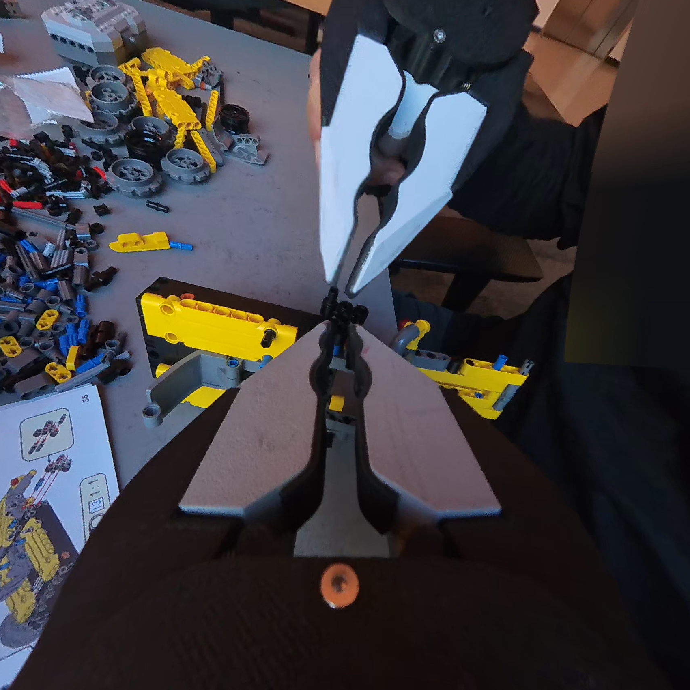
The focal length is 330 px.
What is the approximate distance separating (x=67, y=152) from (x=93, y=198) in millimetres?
49

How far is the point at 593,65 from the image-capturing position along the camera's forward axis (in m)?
4.22

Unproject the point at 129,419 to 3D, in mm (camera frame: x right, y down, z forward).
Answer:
(-123, 43, 184)

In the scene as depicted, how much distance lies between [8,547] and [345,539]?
15.6 centimetres

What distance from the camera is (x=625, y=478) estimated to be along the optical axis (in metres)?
0.19

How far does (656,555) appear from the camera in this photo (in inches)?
6.93

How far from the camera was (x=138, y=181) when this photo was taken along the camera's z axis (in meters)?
0.27

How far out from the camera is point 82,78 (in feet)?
1.11

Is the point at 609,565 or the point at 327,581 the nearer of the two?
the point at 327,581

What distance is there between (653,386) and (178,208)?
0.37m

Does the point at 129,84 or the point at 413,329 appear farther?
the point at 129,84

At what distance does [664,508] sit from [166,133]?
0.46 metres

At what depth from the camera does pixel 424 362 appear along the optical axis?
0.18 m

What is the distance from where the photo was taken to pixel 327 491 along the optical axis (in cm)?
19.1

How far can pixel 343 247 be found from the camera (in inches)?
5.69

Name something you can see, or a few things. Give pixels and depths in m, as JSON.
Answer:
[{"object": "small black pin", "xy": [332, 297], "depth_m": 0.166}, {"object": "instruction booklet", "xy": [16, 495], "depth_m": 0.151}, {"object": "grey block", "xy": [92, 27], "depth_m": 0.334}]

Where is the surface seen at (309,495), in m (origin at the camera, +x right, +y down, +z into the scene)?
(-0.008, 0.033, 0.071)

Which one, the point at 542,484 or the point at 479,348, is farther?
the point at 479,348
